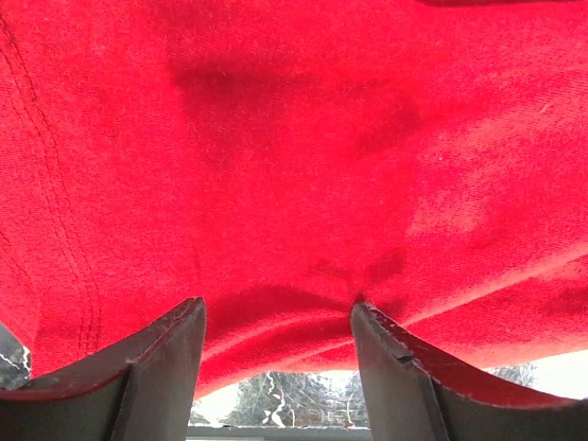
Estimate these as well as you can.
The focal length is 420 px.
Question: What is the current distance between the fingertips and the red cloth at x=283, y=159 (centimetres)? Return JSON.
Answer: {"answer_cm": 5.4}

